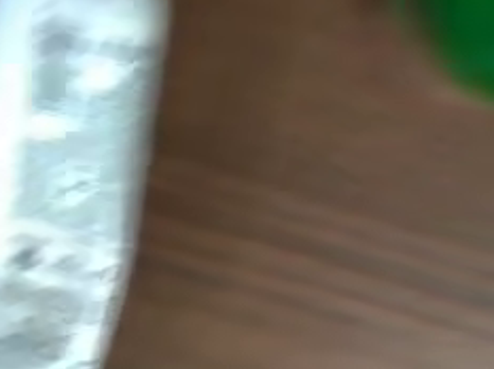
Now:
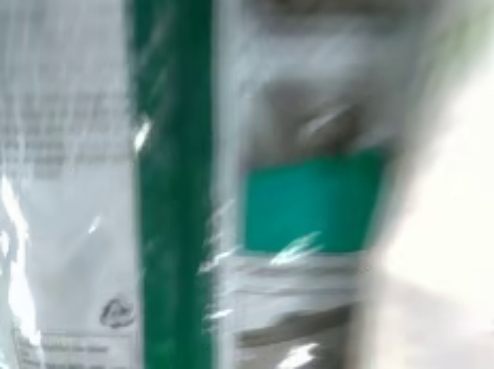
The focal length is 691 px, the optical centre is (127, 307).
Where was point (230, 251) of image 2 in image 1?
out of view
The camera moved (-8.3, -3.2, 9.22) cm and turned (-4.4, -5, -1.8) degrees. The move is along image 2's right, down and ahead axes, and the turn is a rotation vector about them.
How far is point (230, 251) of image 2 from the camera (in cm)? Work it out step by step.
Same point in image 1: out of view, so can't triangulate
Depth by eye: about 17.6 cm
